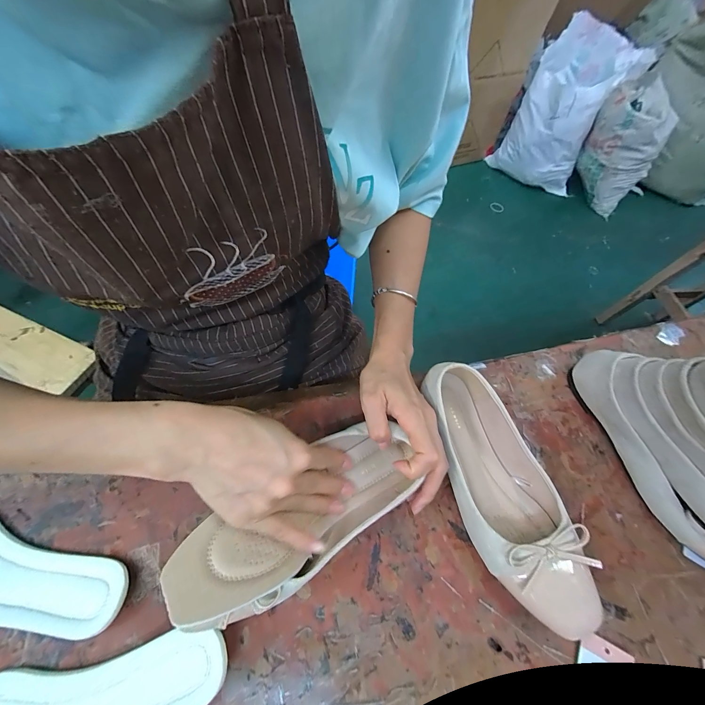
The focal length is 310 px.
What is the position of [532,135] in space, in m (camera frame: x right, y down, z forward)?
(0.943, -1.135, 1.618)

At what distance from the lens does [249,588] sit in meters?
0.219

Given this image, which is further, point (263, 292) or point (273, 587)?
point (263, 292)

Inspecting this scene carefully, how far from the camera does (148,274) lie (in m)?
0.180

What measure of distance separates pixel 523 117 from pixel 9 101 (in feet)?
7.118

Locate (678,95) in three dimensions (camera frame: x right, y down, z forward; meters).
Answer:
(1.713, -1.352, 1.624)

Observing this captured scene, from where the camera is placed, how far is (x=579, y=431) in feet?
1.144

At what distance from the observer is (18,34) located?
11.9 centimetres

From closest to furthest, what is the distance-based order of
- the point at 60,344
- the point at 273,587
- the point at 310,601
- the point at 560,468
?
1. the point at 273,587
2. the point at 310,601
3. the point at 560,468
4. the point at 60,344

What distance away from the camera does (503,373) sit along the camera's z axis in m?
0.377

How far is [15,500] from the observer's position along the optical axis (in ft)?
0.931

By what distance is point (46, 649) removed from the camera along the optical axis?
240 mm

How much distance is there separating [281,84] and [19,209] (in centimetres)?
12.9

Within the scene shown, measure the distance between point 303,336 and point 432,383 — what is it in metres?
0.164

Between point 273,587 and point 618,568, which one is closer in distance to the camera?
point 273,587

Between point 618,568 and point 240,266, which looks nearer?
point 240,266

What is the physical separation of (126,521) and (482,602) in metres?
0.325

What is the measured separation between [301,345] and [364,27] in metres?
0.279

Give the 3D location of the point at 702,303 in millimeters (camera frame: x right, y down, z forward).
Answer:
(1475, -207, 1303)

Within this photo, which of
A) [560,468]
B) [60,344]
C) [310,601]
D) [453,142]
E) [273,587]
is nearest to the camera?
[273,587]

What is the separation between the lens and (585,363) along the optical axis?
35.3 centimetres

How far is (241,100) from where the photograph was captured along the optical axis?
0.152 metres

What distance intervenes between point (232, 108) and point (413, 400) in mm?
242
